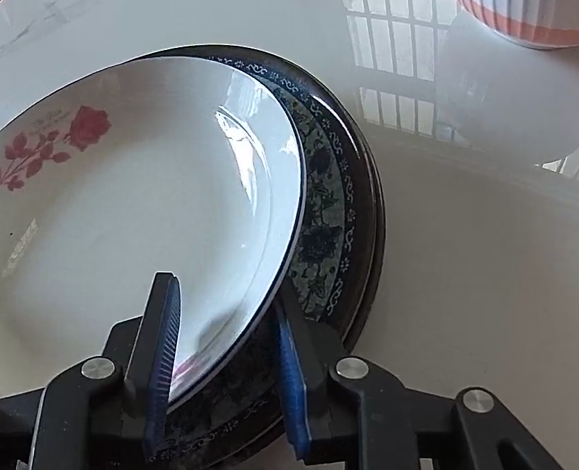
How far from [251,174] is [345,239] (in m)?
0.044

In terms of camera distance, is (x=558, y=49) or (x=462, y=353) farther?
(x=558, y=49)

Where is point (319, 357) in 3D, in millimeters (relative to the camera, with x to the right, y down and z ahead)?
(7, 26, 89)

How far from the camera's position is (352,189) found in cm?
13.8

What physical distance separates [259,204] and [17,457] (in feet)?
0.355

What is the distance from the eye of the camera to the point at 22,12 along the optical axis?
1.239 ft

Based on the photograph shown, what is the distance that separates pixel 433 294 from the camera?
14.3cm

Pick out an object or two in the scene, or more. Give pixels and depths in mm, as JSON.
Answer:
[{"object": "blue plate", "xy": [329, 221], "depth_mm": 136}]

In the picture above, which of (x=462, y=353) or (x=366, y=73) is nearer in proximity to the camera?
(x=462, y=353)

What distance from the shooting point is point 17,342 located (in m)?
0.146

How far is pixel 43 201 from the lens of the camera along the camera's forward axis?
0.180 meters

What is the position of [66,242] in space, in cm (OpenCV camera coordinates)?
(-9.7, 0.5, 16.9)

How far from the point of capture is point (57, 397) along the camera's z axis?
67mm

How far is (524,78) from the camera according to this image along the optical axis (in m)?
0.175

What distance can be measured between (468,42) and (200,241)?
0.168 m

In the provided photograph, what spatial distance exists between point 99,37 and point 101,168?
0.171 m

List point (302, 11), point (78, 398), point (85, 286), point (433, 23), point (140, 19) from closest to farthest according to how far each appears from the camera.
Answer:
point (78, 398)
point (85, 286)
point (433, 23)
point (302, 11)
point (140, 19)

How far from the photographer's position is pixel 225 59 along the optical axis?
183 mm
